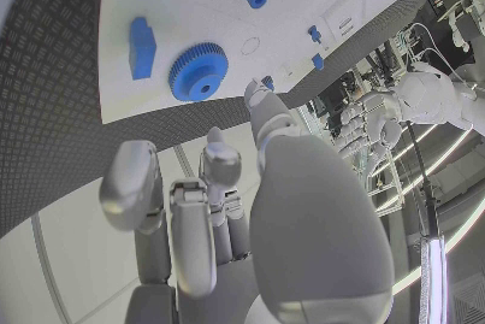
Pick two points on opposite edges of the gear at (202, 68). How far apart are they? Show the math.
Physical span ~ 5.7 cm
Edge pixels: (175, 96), (221, 50)
Span in the image = sqrt((221 - 175)**2 + (96 - 50)**2) = 65 px
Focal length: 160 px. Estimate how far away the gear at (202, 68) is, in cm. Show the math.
Depth = focal length * physical span / span in the image = 160 * 5.7 / 65 = 14.0 cm
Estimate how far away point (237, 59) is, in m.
0.178
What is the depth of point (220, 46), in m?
0.141
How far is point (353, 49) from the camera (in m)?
0.401
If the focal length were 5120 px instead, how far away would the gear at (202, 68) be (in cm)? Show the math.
Depth = focal length * physical span / span in the image = 5120 * 5.7 / 65 = 449.0 cm
